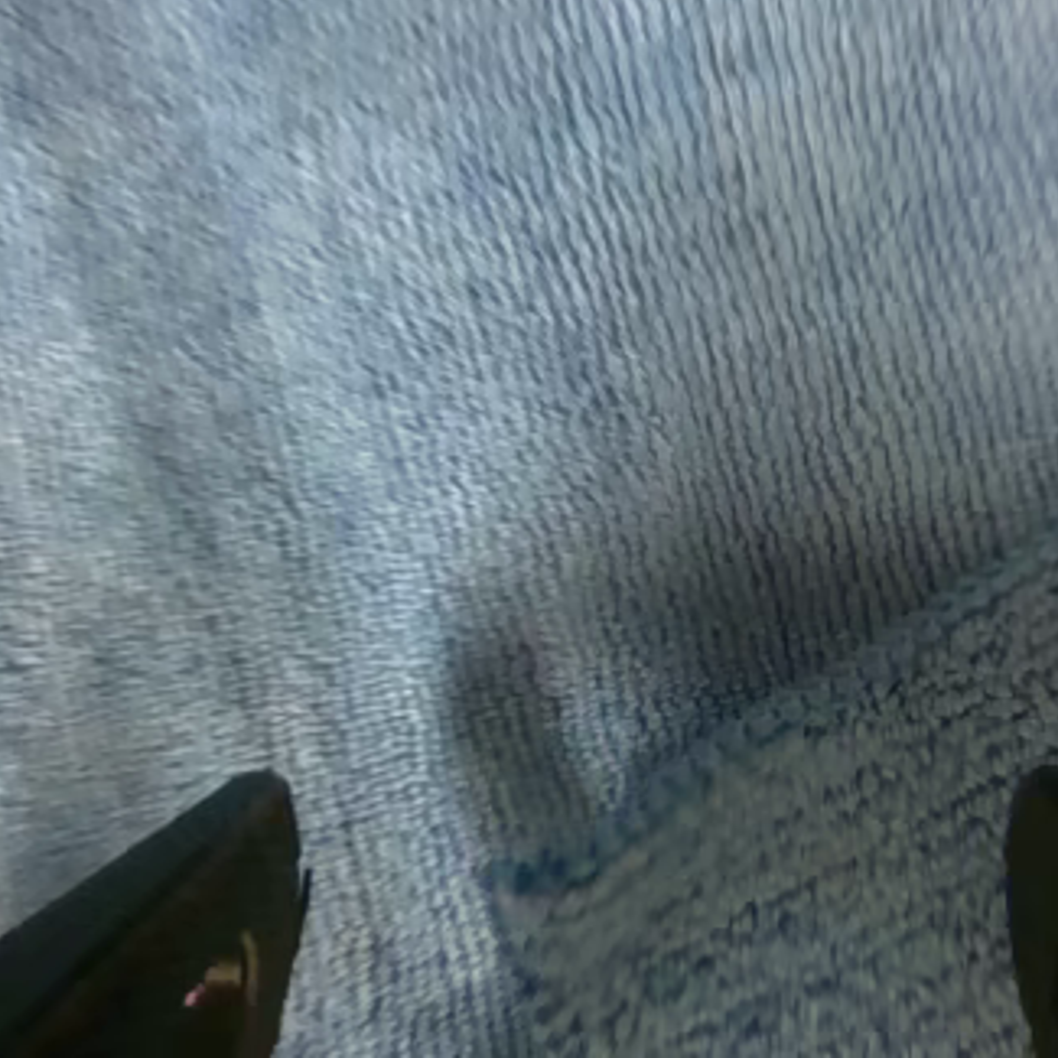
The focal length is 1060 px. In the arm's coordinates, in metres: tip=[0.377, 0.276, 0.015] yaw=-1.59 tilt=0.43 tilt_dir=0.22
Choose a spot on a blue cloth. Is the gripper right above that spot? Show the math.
Blue cloth: pixel (382, 320)
Spot straight below the gripper: (659, 783)
Offset right in the picture ≈ -0.031 m
Offset up in the picture ≈ 0.051 m
Picture right, in the arm's axes = (cos(yaw), sin(yaw)) = (cos(-1.59), sin(-1.59)) = (-0.019, -1.000)
Picture up, in the arm's axes = (-sin(yaw), cos(yaw)) = (1.000, -0.019)
Move = offset right * picture right + offset up * picture up = -0.031 * (-0.019, -1.000) + 0.051 * (1.000, -0.019) = (0.052, 0.030) m
Target = tip + move = (0.377, 0.276) + (0.052, 0.030) = (0.429, 0.306) m
Length of the move = sqrt(0.052^2 + 0.030^2) = 0.060 m
Lined up (within 0.02 m)? 0.060 >= 0.02, so no
